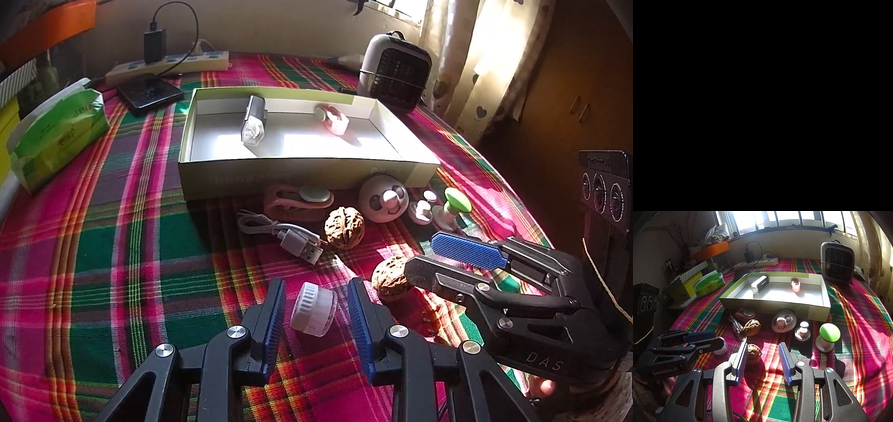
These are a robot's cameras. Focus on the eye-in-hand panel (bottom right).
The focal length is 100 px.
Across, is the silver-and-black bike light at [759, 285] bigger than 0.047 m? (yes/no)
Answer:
no
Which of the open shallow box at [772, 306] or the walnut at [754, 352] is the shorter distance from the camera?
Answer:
Closer: the walnut
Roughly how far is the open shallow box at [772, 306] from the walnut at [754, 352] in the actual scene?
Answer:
The distance is about 0.094 m.
